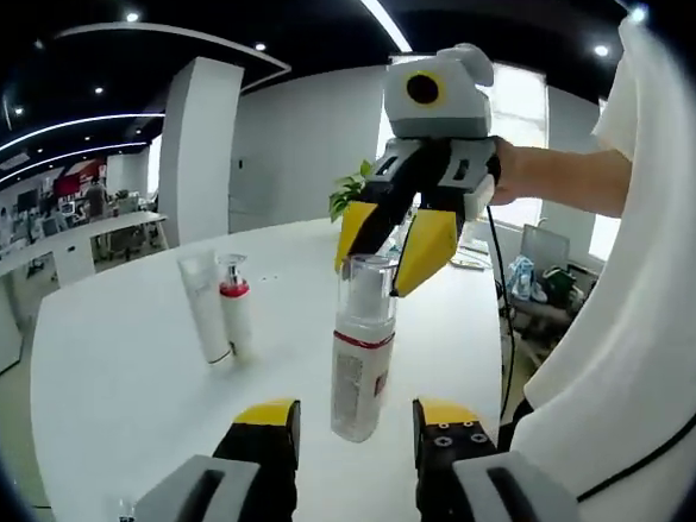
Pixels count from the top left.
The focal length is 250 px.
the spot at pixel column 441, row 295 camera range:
67 centimeters.
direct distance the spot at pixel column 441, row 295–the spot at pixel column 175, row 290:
72 centimeters.
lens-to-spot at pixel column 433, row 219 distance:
12 centimeters.
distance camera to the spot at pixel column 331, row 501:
16 centimeters.
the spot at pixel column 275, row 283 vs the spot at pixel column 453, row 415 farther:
The spot at pixel column 275, row 283.
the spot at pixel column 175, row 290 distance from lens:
54 centimeters.
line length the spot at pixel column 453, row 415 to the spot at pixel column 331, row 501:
19 centimeters.
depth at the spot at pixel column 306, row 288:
63 centimeters.
